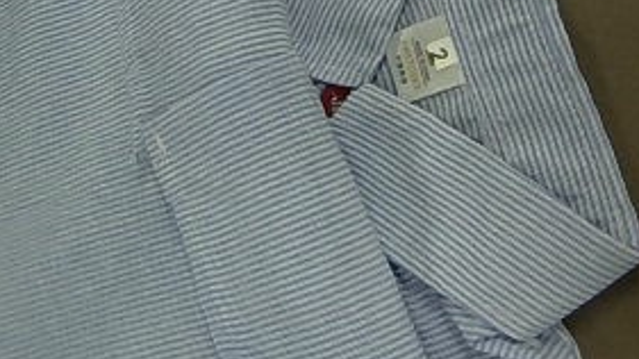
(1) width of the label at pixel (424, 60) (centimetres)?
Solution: Roughly 2.3 centimetres
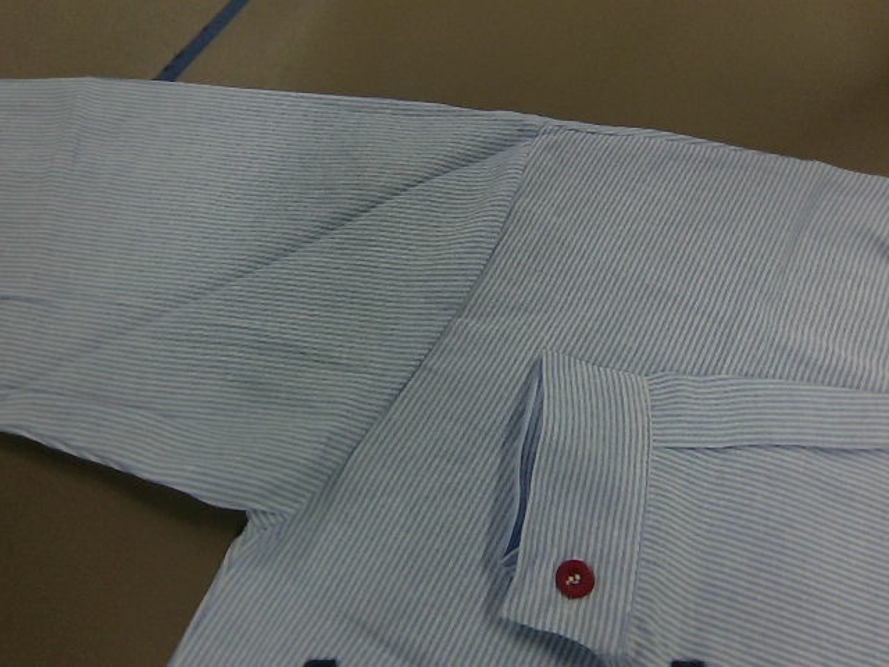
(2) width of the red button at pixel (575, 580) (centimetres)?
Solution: Roughly 1.3 centimetres
